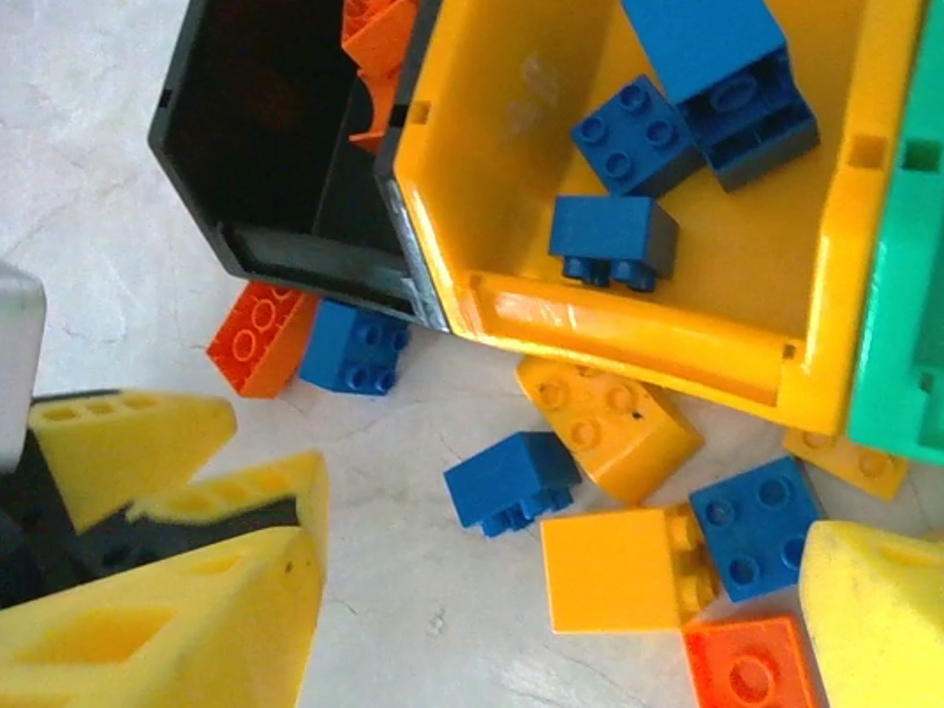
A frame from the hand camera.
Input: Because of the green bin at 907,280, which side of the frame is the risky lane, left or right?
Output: Right.
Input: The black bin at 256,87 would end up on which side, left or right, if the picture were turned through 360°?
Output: Left.
